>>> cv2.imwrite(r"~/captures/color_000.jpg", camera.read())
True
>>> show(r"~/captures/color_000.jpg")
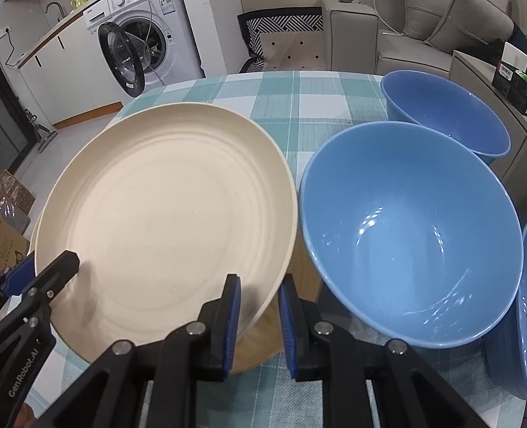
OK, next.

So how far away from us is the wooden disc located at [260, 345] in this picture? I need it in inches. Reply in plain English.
Along the camera's viewing axis, the wooden disc located at [260, 345] is 5.4 in out.

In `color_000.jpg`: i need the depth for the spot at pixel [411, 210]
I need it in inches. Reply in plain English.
Along the camera's viewing axis, the spot at pixel [411, 210] is 7.6 in out.

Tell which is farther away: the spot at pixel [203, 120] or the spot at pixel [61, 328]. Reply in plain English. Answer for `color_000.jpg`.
Of the spot at pixel [203, 120] and the spot at pixel [61, 328], the one with the larger depth is the spot at pixel [203, 120].

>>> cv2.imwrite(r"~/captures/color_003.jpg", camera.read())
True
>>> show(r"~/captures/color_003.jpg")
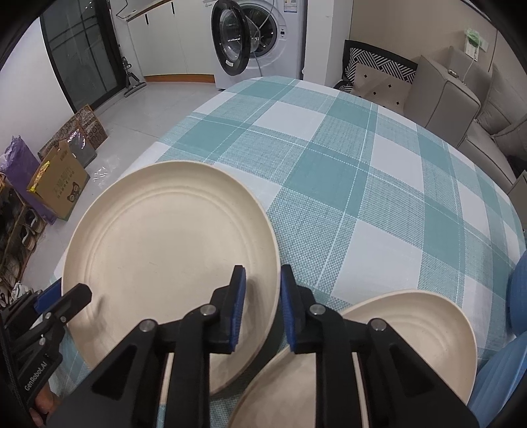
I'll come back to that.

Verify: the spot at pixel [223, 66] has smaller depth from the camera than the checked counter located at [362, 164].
no

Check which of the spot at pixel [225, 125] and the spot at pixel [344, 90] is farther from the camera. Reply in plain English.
In this photo, of the spot at pixel [225, 125] and the spot at pixel [344, 90], the more distant one is the spot at pixel [344, 90].

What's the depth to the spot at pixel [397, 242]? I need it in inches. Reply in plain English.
The spot at pixel [397, 242] appears at a camera distance of 6.0 in.

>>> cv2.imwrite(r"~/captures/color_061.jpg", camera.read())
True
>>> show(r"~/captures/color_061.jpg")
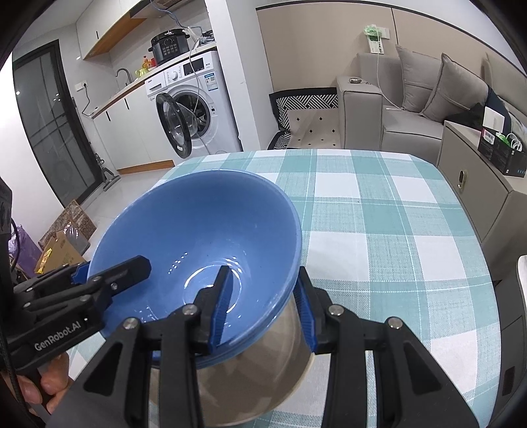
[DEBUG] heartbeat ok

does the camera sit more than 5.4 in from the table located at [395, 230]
yes

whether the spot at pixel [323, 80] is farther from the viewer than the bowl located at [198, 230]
yes

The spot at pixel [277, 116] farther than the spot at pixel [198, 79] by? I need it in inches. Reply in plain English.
How much farther the spot at pixel [277, 116] is than the spot at pixel [198, 79] from the camera: 21.6 in.

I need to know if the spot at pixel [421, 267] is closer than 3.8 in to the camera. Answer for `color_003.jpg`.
no

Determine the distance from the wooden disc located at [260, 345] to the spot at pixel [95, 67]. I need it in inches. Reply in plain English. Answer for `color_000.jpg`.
In the real scene, the wooden disc located at [260, 345] and the spot at pixel [95, 67] are separated by 74.4 in, point to point.

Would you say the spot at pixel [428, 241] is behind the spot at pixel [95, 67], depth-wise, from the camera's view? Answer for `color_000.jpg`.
no

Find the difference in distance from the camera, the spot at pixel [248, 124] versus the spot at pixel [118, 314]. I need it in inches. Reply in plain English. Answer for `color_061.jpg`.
The spot at pixel [248, 124] is farther from the camera than the spot at pixel [118, 314] by 41.8 in.

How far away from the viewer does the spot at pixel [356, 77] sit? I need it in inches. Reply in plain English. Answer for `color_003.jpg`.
As far as I can tell, the spot at pixel [356, 77] is 43.9 in from the camera.

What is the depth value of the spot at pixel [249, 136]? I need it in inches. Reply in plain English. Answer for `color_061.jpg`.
Seen from the camera, the spot at pixel [249, 136] lies at a depth of 48.6 in.

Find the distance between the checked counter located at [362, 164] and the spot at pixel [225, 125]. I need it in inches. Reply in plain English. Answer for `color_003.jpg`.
The Euclidean distance from the checked counter located at [362, 164] to the spot at pixel [225, 125] measures 6.9 in.

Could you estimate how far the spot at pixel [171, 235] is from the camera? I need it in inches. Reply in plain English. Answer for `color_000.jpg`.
Seen from the camera, the spot at pixel [171, 235] lies at a depth of 6.2 in.

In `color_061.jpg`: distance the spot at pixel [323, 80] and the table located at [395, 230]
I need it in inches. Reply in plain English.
The vector from the spot at pixel [323, 80] to the table located at [395, 230] has a length of 59.7 in.

